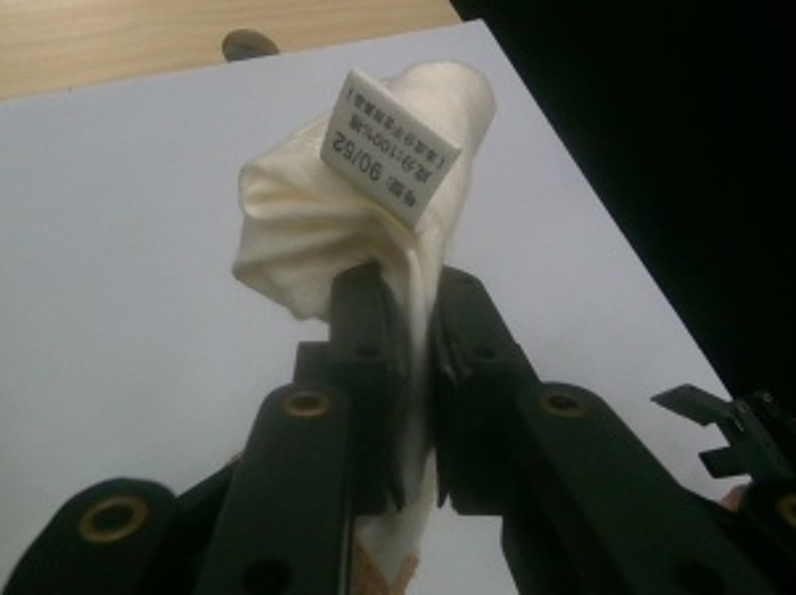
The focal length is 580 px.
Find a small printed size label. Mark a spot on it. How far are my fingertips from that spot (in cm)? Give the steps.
Where the fingertips would meet: at (395, 315), depth ≈ 11.4 cm
Small printed size label: at (382, 149), depth ≈ 9.3 cm
Forward = object depth - fingertip depth = 9.3 - 11.4 = -2.1 cm
Right of the fingertips ≈ -0.4 cm
Down from the fingertips ≈ -2.8 cm
Distance = √(forward² + right² + down²) = √((-2.1)² + (-0.4)² + (-2.8)²) = 3.5 cm
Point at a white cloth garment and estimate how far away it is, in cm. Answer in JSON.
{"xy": [316, 231], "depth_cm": 10.9}
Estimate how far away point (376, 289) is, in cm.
9.7
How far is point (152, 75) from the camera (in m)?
0.418
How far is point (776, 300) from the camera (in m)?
0.816
